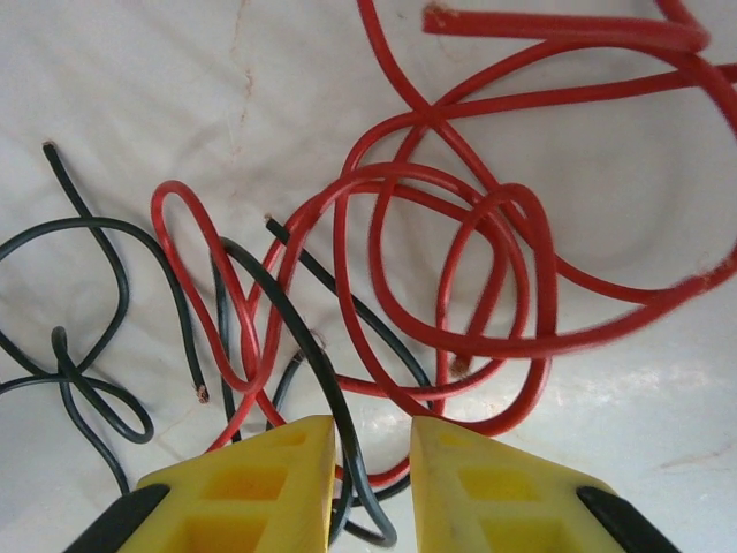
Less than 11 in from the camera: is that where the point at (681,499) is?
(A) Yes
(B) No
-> (A) Yes
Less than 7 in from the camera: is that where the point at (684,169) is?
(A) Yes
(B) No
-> (A) Yes
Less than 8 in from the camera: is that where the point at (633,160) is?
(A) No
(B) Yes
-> (B) Yes
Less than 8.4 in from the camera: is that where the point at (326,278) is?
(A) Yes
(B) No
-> (A) Yes
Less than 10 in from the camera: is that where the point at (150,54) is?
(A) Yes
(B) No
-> (A) Yes
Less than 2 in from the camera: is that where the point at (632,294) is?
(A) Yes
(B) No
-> (B) No
